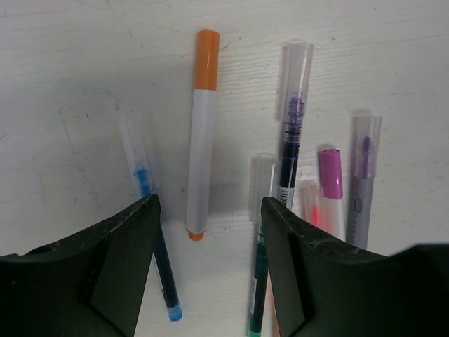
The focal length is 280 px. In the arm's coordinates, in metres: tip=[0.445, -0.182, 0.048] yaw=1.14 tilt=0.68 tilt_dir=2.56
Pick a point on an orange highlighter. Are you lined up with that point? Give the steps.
Orange highlighter: pixel (208, 38)
Going straight down, the gripper lands at: (206, 189)
Offset right in the image ≈ 0.002 m
Offset up in the image ≈ 0.087 m
Image right, in the arm's axes = (cos(yaw), sin(yaw)) = (cos(1.14), sin(1.14)) = (0.418, 0.909)
Image up, in the arm's axes = (-sin(yaw), cos(yaw)) = (-0.909, 0.418)
Move = offset right × image right + offset up × image up = 0.002 × (0.418, 0.909) + 0.087 × (-0.909, 0.418) = (-0.078, 0.038) m
Goal = tip + move = (0.445, -0.182) + (-0.078, 0.038) = (0.367, -0.144) m
Length of the move = √((-0.078)² + 0.038²) = 0.087 m
Lined up (within 0.02 m)? 0.087 ≥ 0.02, so no
